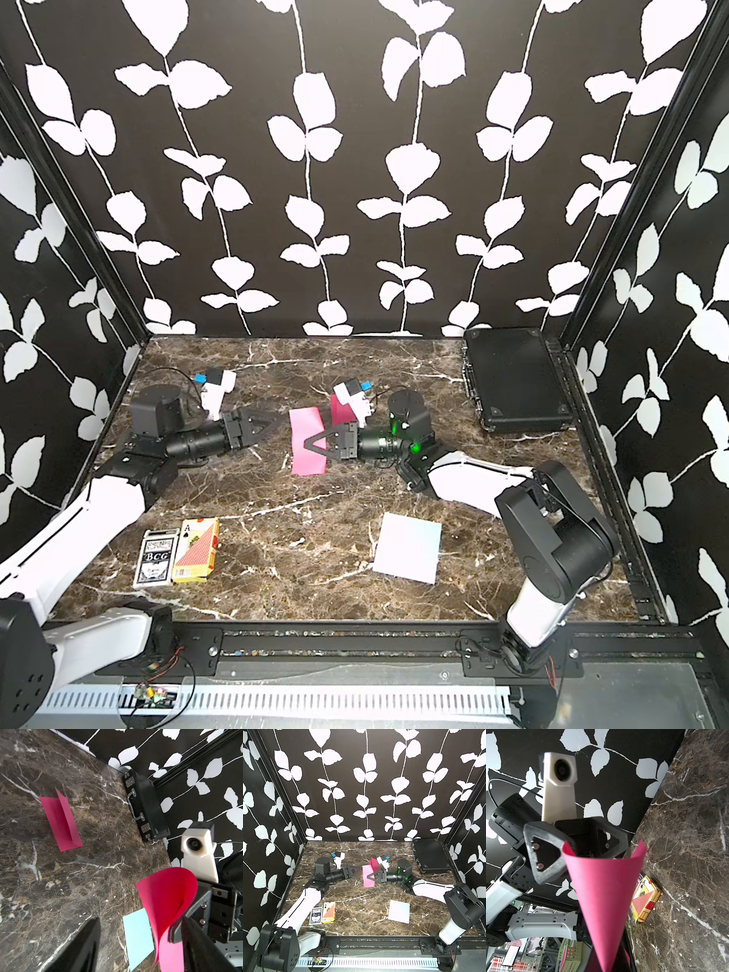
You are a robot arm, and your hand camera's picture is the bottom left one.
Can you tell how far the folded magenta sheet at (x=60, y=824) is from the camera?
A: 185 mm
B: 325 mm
B
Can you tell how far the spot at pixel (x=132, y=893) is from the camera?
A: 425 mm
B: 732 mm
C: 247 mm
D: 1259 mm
A
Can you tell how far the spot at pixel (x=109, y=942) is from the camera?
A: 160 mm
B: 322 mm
B
